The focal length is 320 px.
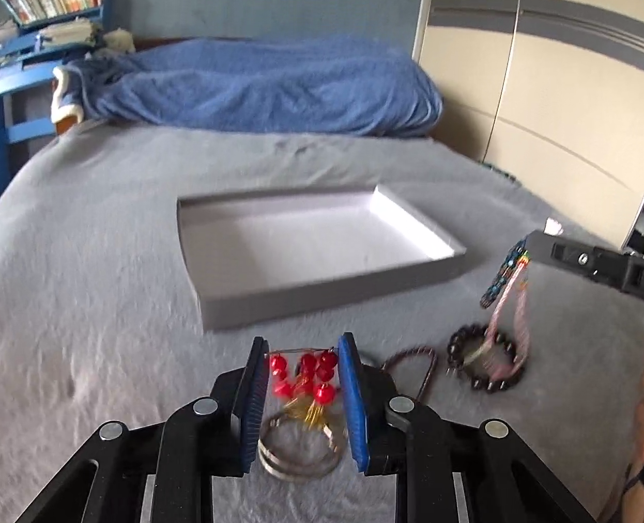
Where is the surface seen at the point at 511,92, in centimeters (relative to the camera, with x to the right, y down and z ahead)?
(96.9, -85.4, 123.2)

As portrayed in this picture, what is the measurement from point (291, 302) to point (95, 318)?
171 millimetres

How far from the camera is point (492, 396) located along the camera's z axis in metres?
0.216

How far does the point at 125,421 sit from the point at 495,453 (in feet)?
0.660

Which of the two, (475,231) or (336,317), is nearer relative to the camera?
(336,317)

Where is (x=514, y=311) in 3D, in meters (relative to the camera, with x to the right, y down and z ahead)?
(0.224, 0.057, 0.319)

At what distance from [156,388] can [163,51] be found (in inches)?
51.85

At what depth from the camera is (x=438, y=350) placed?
0.256 metres

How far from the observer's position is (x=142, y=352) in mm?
205

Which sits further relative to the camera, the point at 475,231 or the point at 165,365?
the point at 475,231

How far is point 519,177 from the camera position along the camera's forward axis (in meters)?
1.320

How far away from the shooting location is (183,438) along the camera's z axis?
0.203 feet

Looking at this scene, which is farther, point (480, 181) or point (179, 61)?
point (179, 61)

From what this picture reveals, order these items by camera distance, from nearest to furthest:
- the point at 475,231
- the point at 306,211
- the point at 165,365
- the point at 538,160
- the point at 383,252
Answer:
the point at 165,365 < the point at 383,252 < the point at 306,211 < the point at 475,231 < the point at 538,160

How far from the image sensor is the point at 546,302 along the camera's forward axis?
344 mm

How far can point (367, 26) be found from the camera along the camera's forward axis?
1591 mm

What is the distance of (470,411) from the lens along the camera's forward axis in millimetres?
203

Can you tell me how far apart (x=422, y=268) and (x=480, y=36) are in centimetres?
180.3

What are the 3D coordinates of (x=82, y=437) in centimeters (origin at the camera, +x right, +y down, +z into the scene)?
(-14.8, 11.1, 13.4)

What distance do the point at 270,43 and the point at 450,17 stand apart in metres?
1.255

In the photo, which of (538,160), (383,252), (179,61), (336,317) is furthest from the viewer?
(538,160)

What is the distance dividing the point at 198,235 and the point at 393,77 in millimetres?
1002

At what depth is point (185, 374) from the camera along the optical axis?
0.200 metres
